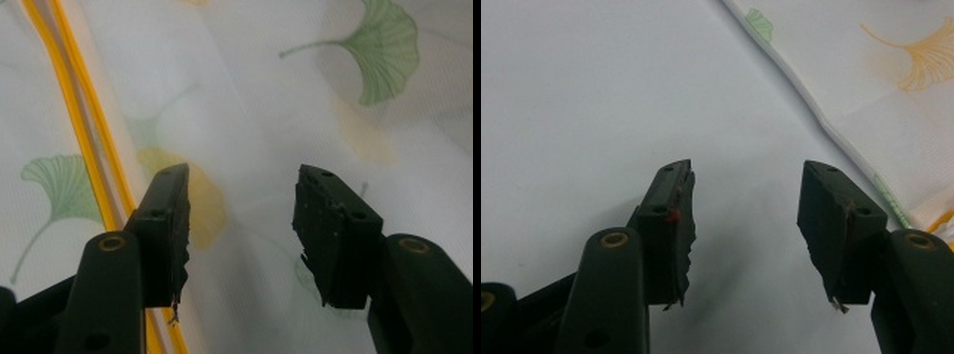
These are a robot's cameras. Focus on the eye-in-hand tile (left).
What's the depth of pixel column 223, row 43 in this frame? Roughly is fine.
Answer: 7 in
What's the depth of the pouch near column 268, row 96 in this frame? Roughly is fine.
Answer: 7 in
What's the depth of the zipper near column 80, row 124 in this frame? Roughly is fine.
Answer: 6 in
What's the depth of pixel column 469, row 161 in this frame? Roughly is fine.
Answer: 7 in
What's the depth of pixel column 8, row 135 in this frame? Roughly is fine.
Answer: 6 in
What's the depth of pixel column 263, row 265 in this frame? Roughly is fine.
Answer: 6 in
